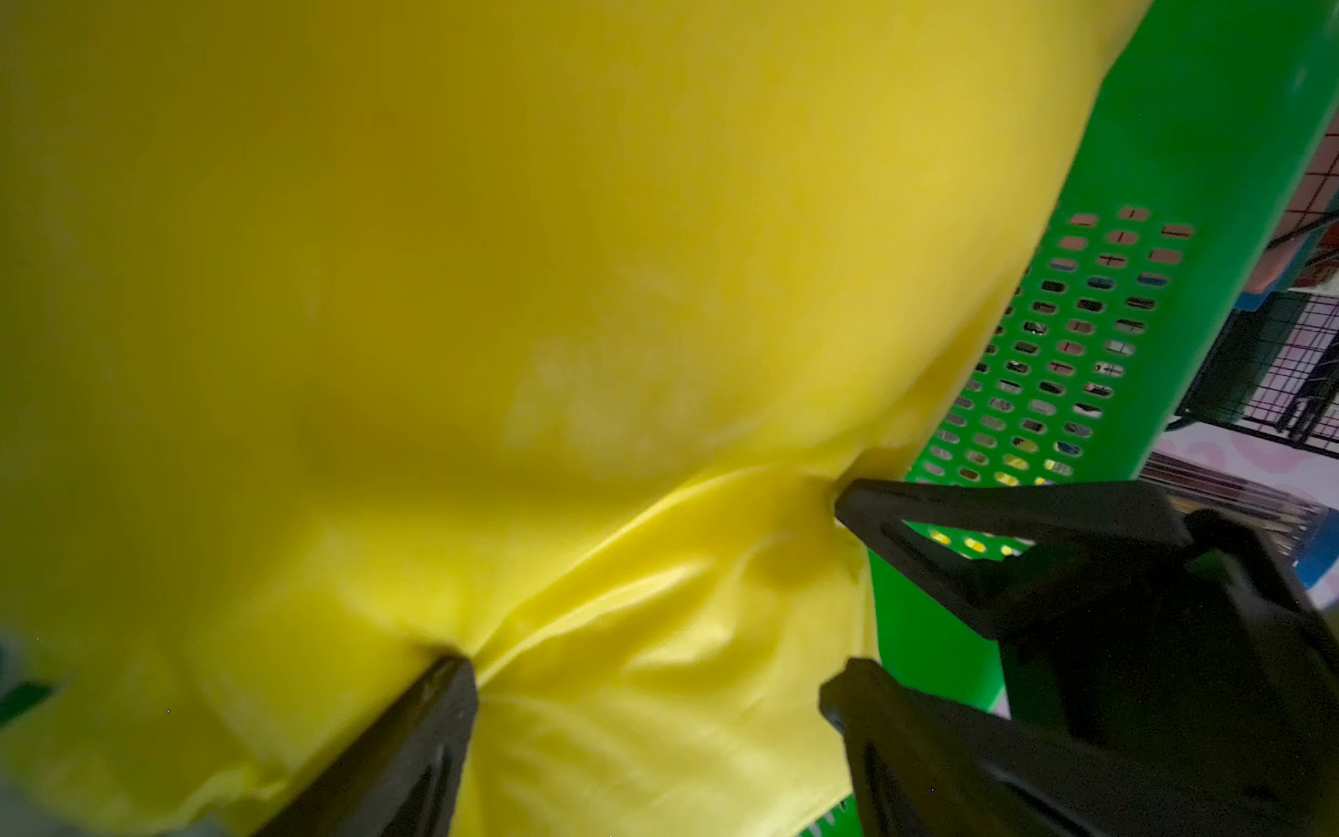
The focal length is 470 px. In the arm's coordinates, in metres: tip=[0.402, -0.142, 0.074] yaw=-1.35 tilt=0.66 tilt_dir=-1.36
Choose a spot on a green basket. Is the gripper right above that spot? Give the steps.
Green basket: at (1188, 126)
Going straight down, the gripper lands at: (600, 610)
Error right in the image ≈ 0.184 m
Error up in the image ≈ 0.096 m
Image right, in the arm's axes = (cos(yaw), sin(yaw)) = (cos(-1.35), sin(-1.35)) = (0.219, -0.976)
Image up, in the arm's axes = (-sin(yaw), cos(yaw)) = (0.976, 0.219)
Move = error right × image right + error up × image up = 0.184 × (0.219, -0.976) + 0.096 × (0.976, 0.219) = (0.134, -0.159) m
Goal = tip + move = (0.402, -0.142) + (0.134, -0.159) = (0.536, -0.301) m
Distance to move = √(0.134² + (-0.159)²) = 0.208 m
Lined up (within 0.02 m)? 0.208 ≥ 0.02, so no
